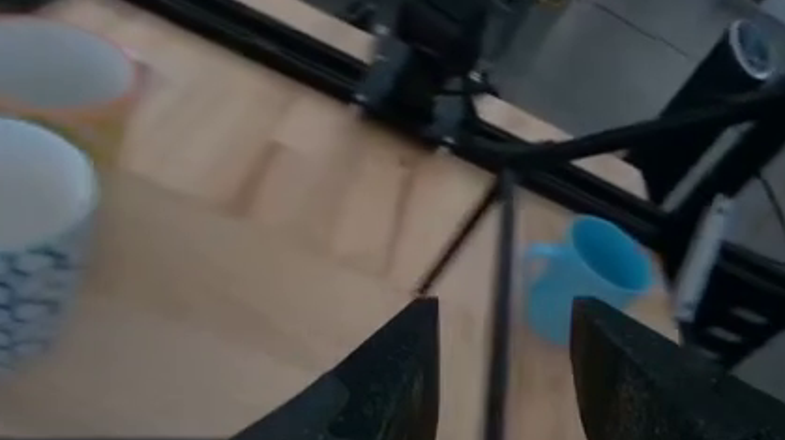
<question>How far should the end effector advance along its axis to be level with the tan-yellow mug located at (x=30, y=68)? Report lengths in centimetres.</question>
<answer>22.1 cm.</answer>
<question>How much lateral travel brings the tool tip in line with the tan-yellow mug located at (x=30, y=68)? Report lengths in centimetres.</question>
<answer>Left 23.1 cm.</answer>
<question>Along the hand's up/down axis, how far is the tan-yellow mug located at (x=30, y=68) from the gripper's pointing line? Report lengths in centimetres.</question>
<answer>Up 2.5 cm.</answer>
